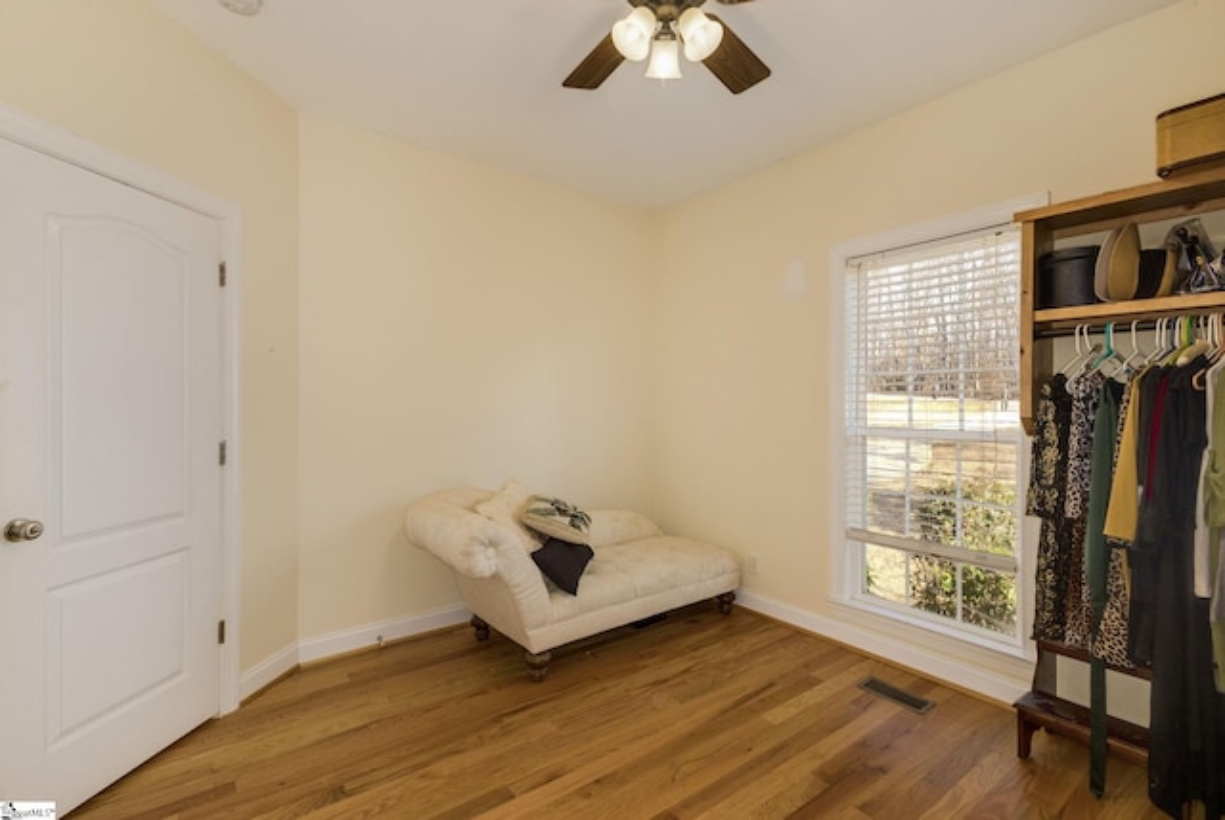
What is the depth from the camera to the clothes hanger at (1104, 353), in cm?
196.9
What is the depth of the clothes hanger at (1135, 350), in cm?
199.7
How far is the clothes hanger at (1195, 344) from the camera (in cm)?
175.7
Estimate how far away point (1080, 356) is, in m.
2.16
